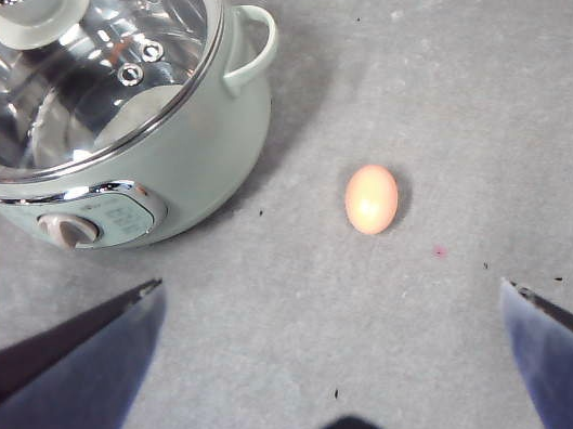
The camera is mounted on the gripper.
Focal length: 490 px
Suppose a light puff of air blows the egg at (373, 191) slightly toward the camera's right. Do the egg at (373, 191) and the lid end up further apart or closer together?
Further apart.
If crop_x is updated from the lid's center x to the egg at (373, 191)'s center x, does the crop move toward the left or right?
Right.
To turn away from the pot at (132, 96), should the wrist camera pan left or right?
Right.
